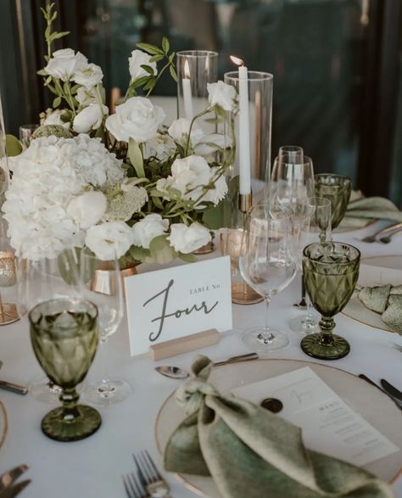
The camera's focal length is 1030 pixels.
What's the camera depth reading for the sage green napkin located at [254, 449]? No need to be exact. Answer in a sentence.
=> The estimated depth of the sage green napkin located at [254, 449] from the camera is 1.2 m.
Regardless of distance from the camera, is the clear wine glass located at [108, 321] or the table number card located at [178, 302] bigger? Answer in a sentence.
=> Regardless of how they appear in the image, the bigger of the clear wine glass located at [108, 321] and the table number card located at [178, 302] is the clear wine glass.
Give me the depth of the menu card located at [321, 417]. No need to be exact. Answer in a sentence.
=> The menu card located at [321, 417] lies at roughly 1.3 m from the camera.
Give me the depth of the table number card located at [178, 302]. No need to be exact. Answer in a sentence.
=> The distance between the lens and the table number card located at [178, 302] is 1.5 m.
